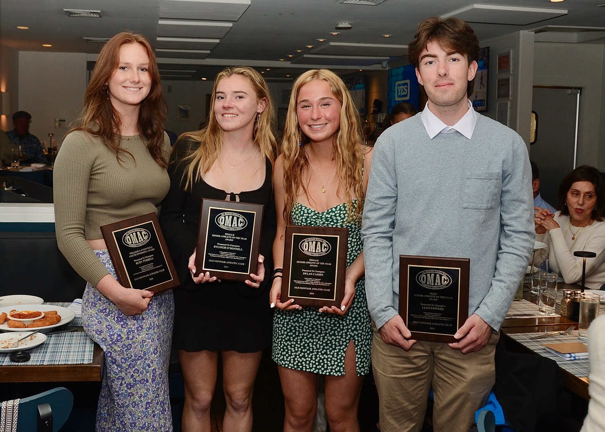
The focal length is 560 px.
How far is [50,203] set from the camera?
371 centimetres

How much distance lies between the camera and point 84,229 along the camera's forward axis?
6.16ft

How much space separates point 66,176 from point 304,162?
33.1 inches

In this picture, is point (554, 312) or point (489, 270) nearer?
point (489, 270)

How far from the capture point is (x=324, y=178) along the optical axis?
6.91ft

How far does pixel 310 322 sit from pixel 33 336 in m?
0.95

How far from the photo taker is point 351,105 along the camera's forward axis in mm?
2096

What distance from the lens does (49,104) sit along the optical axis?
12234 mm

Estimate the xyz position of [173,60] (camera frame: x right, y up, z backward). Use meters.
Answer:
(-2.72, 3.27, -11.86)

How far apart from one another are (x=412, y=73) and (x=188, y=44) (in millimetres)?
3901

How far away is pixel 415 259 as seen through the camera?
171 centimetres

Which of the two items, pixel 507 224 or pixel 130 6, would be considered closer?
pixel 507 224

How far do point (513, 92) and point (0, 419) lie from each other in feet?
25.9

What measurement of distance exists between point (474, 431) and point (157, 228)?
1.17 meters

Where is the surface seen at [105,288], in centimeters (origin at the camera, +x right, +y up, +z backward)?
(-64, -23, -183)

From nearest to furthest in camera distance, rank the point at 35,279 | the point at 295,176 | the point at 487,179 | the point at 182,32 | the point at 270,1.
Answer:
the point at 487,179, the point at 295,176, the point at 35,279, the point at 270,1, the point at 182,32

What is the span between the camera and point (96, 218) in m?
1.88

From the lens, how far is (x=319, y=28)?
25.1 ft

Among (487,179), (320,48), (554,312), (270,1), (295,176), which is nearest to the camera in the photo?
(487,179)

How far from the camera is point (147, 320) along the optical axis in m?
1.91

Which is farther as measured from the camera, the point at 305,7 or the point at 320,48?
the point at 320,48

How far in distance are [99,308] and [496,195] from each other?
1338mm

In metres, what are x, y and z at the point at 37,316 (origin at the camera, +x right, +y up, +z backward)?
(-0.97, -0.37, -2.07)
